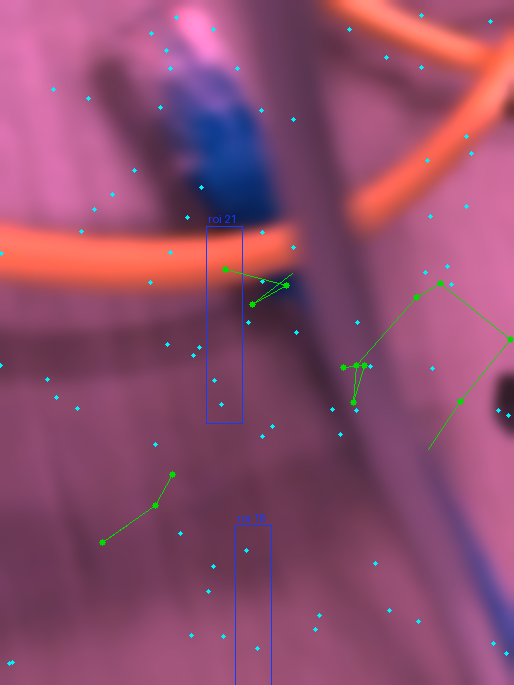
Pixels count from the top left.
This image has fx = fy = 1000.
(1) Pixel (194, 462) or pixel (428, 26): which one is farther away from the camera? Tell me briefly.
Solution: Pixel (428, 26) is the farther one.
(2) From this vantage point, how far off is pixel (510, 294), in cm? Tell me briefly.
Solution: Approximately 17.3 cm.
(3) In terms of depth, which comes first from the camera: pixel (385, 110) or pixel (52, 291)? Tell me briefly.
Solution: Pixel (52, 291), it seems.
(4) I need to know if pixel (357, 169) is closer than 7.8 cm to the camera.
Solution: No.
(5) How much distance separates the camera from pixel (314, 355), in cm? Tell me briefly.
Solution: Estimated at 15.0 cm.
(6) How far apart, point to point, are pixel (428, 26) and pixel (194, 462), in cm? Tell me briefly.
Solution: The distance is about 8.1 cm.
